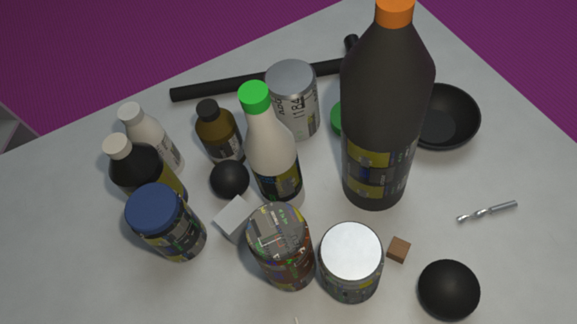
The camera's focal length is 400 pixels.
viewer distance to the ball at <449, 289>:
0.432m
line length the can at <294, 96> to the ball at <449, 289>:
0.296m
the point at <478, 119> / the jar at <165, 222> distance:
0.442m
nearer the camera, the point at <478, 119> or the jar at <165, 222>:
The jar at <165, 222>
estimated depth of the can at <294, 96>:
0.537m
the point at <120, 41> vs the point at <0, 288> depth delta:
1.178m
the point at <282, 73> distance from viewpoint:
0.557m
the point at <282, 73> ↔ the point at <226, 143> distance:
0.124m
